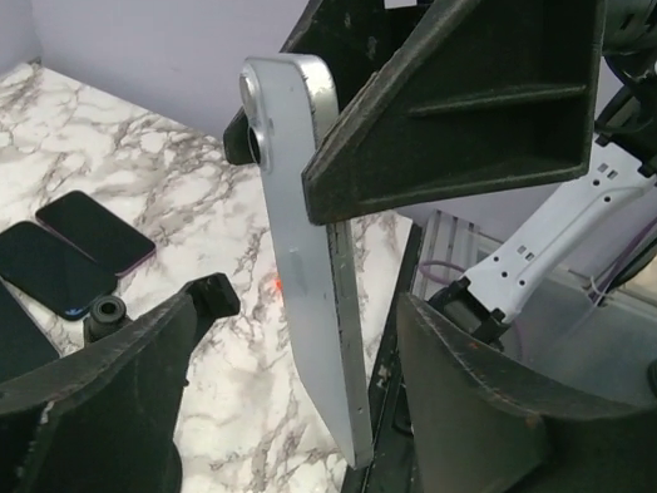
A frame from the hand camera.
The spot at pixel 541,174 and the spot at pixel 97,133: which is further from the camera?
the spot at pixel 97,133

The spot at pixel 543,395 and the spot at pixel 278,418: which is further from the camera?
the spot at pixel 278,418

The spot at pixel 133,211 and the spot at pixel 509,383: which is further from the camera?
the spot at pixel 133,211

